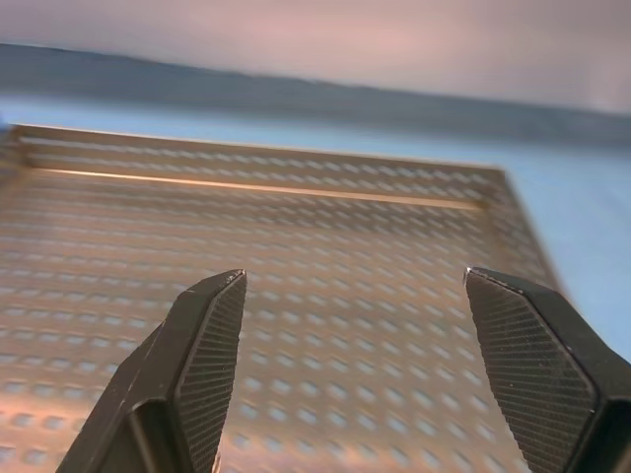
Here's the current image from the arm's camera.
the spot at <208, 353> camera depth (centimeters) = 7.1
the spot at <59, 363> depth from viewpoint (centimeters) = 21.7
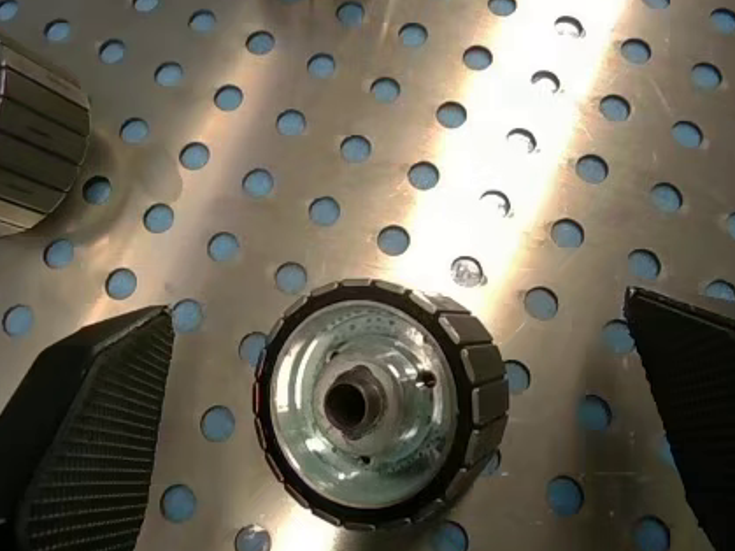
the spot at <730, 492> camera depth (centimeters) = 8.2
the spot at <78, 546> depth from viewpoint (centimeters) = 7.1
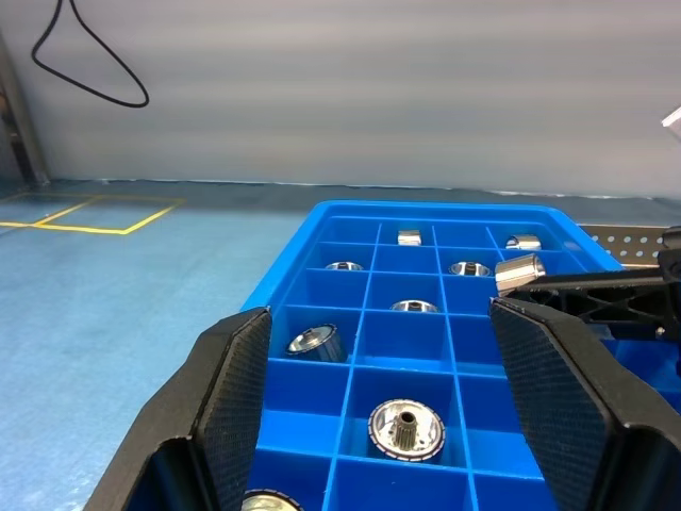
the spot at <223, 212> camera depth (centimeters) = 57.4
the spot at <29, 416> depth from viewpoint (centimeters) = 23.9
